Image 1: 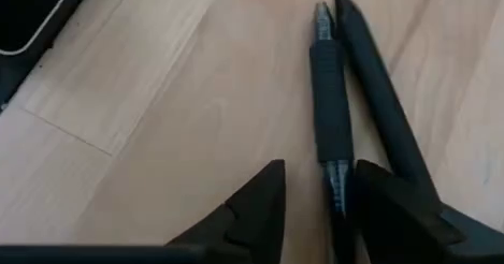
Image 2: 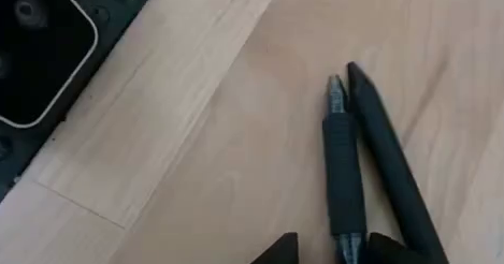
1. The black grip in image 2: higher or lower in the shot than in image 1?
lower
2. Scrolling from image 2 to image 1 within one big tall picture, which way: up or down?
down
